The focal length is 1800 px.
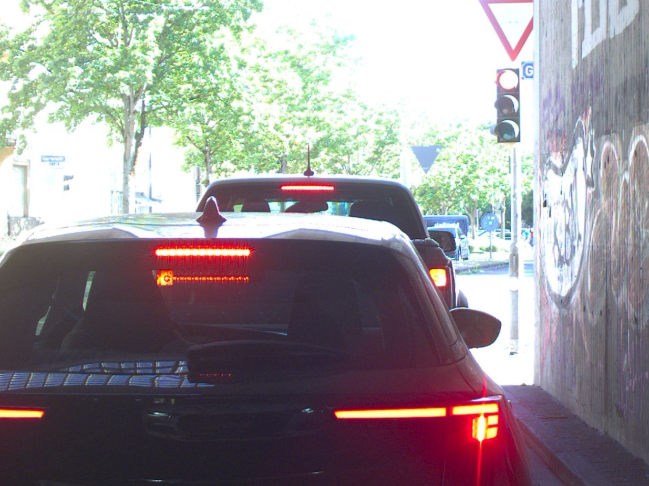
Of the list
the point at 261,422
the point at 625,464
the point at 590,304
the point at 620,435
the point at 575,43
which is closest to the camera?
the point at 261,422

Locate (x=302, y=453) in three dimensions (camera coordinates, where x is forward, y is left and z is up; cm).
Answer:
(435, 5, -51)

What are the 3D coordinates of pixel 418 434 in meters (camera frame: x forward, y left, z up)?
(4.41, -0.23, -0.47)

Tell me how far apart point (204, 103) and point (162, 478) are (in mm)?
63015

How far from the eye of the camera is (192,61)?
58567 millimetres

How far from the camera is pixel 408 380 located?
4.52m

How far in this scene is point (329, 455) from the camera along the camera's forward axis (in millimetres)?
4281

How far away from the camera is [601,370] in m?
12.6

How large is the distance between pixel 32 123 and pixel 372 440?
55.2m

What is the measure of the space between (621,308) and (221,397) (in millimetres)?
7785

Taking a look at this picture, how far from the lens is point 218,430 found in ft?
14.0

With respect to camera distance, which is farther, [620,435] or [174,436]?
[620,435]

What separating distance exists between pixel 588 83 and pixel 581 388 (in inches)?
91.0

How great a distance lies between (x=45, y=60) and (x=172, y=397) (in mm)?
52288

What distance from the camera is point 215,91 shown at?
60.6m

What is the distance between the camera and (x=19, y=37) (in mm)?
56371

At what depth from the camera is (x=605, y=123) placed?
1263 centimetres

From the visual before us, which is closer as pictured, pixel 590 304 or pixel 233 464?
pixel 233 464

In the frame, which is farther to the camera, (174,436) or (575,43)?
(575,43)

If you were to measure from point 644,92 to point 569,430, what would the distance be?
2729mm

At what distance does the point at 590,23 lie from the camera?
44.0 feet

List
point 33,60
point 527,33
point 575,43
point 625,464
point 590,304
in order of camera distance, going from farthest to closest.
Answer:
point 33,60 > point 527,33 > point 575,43 > point 590,304 > point 625,464

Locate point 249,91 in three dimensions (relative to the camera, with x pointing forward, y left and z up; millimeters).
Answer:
(60510, 2518, 5070)
